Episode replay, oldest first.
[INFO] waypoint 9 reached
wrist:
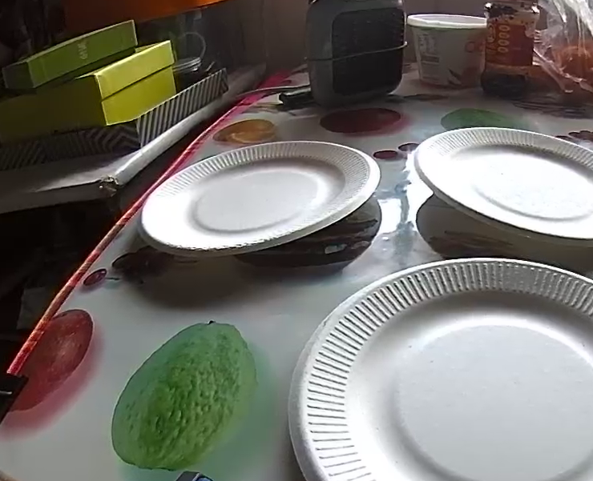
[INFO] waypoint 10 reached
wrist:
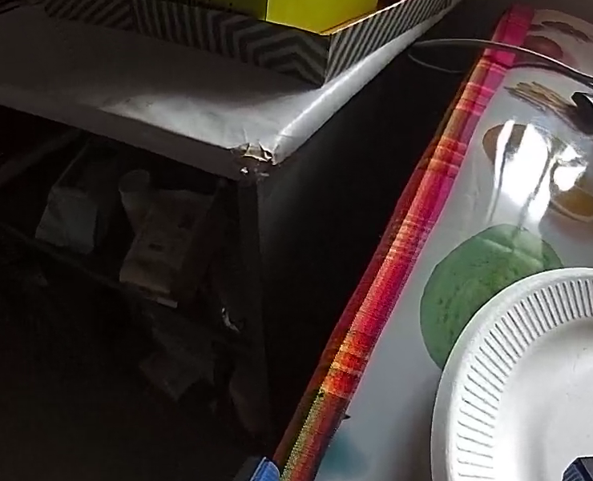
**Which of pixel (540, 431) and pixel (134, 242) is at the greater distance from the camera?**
Pixel (134, 242)

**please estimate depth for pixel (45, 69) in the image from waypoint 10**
33.6 centimetres

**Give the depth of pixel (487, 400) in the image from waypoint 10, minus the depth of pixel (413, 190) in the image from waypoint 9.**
-20.5 centimetres

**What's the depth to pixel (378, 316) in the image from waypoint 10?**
18.5 centimetres

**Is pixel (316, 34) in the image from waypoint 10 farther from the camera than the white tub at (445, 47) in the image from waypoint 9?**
No

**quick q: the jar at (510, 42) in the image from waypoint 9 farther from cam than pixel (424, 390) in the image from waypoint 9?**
Yes

